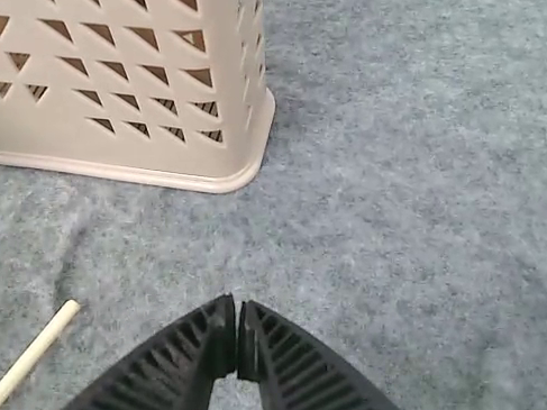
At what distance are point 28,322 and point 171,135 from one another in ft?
0.30

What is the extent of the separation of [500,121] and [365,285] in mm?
109

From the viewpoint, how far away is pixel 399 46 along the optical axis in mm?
275

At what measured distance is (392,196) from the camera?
222 mm

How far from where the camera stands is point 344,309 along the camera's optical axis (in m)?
0.20

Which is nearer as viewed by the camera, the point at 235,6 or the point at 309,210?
the point at 235,6

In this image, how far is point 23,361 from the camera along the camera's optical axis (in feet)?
0.61

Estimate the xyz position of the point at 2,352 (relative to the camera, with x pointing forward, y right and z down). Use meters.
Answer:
(0.192, -0.103, 0.056)

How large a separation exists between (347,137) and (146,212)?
3.92 inches

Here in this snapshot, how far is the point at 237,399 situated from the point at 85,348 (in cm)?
6.1

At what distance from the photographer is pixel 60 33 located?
172 millimetres

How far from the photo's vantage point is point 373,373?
0.18 meters

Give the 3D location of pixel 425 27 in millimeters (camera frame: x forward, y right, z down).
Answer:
(282, 83, -98)

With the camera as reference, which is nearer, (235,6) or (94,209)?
(235,6)

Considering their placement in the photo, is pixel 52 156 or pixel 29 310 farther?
pixel 52 156

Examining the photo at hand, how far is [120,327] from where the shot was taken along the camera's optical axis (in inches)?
7.65

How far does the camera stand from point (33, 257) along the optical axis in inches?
8.37

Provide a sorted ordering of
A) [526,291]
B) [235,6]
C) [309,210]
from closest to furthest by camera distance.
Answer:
[235,6]
[526,291]
[309,210]

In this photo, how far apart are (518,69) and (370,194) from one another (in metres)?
0.11

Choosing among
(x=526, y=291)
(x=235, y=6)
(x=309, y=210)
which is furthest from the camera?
(x=309, y=210)

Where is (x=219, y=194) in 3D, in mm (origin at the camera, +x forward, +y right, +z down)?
(227, -24, -5)

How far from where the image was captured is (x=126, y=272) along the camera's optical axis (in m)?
0.21

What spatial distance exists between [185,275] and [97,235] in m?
0.04
